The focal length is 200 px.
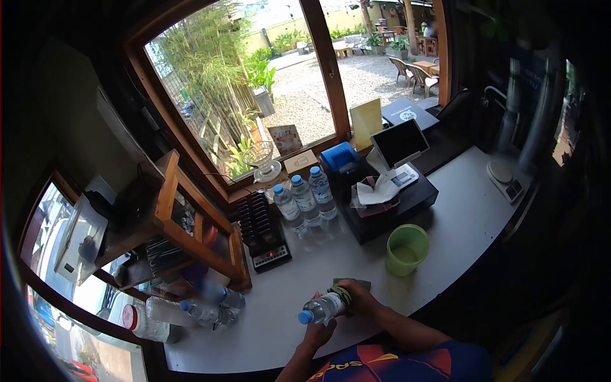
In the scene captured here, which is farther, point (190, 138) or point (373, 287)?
point (190, 138)

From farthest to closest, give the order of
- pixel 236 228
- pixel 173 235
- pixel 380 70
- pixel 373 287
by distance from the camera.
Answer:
pixel 380 70 → pixel 236 228 → pixel 373 287 → pixel 173 235

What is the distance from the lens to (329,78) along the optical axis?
72.6cm

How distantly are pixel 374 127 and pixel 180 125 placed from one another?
2.585 feet

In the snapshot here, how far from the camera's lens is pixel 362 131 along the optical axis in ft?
2.444

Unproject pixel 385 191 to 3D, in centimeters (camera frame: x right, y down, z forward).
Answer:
(25.7, 1.7, 58.1)

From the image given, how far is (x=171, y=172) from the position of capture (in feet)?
1.503

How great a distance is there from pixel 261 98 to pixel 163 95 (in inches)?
144.08

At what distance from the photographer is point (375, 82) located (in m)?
3.977

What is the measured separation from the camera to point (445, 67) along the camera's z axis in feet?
2.468

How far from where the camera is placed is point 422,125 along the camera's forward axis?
2.708 ft

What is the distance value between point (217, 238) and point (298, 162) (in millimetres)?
416

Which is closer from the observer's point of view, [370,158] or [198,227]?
[198,227]

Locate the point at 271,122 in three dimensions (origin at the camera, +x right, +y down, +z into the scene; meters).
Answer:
(-0.686, -1.361, 4.008)

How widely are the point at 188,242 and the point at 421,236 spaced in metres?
0.644

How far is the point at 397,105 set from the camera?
103.8 cm

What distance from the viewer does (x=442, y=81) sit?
84.9 centimetres

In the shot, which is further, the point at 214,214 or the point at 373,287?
the point at 214,214

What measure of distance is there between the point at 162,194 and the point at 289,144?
709mm

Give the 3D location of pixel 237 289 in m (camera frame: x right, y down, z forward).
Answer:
(-0.243, 0.381, 0.620)

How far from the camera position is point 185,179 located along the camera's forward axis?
57.2cm

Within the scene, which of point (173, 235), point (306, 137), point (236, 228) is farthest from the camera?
point (306, 137)

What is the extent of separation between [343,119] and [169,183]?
2.470 ft
